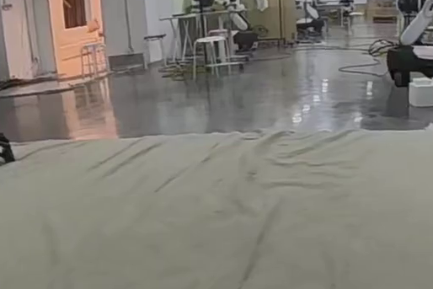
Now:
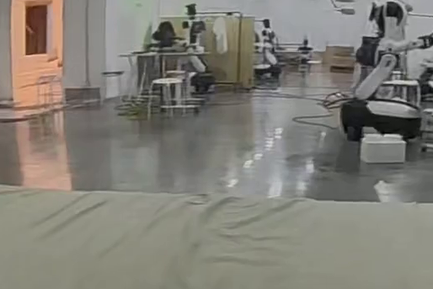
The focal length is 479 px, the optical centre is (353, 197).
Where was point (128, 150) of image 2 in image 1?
[176, 110]
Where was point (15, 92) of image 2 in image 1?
[59, 64]
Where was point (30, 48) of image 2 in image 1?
[70, 21]
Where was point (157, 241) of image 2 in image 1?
[214, 173]
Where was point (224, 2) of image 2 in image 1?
out of view
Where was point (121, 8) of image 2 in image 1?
out of view
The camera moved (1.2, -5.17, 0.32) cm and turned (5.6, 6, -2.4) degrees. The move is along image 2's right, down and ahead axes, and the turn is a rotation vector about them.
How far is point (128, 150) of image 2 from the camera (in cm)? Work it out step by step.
Same point in image 1: (176, 110)
Lens distortion: too large to triangulate
Estimated depth ≈ 382.1 cm
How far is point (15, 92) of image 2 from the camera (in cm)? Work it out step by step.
Same point in image 1: (59, 64)
Lens distortion: too large to triangulate
Estimated depth ≈ 600.5 cm
